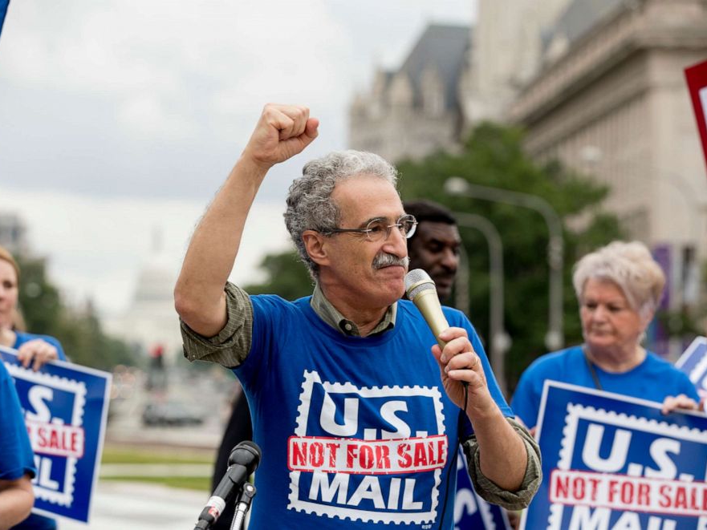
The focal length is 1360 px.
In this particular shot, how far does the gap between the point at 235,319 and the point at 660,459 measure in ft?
8.77

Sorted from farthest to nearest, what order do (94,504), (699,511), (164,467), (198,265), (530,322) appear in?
(530,322)
(164,467)
(94,504)
(699,511)
(198,265)

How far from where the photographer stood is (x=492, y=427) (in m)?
3.41

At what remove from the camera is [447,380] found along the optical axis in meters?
3.36

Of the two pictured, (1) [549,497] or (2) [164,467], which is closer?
(1) [549,497]

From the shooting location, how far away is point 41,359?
6.23 meters

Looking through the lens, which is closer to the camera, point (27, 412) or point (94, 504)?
point (27, 412)

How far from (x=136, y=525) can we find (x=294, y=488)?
37.1ft

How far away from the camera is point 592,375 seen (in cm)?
586

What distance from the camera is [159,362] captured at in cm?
4160

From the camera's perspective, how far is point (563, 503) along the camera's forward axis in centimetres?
550

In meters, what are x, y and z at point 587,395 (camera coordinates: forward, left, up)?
(5.58, -0.96, -0.54)

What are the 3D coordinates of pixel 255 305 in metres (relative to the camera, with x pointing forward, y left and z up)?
(3.60, 0.26, -0.11)

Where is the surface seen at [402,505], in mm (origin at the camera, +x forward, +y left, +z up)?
(3556, -128, -630)

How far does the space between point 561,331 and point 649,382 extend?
45.9m

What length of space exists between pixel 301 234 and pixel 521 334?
55.0 metres

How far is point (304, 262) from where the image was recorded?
151 inches

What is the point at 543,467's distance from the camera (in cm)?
553

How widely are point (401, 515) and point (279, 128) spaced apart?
1.05 m

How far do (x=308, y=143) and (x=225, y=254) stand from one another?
36 cm

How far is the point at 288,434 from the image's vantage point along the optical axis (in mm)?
3595

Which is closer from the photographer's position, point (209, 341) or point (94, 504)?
point (209, 341)

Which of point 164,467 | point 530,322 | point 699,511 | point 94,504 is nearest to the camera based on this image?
point 699,511
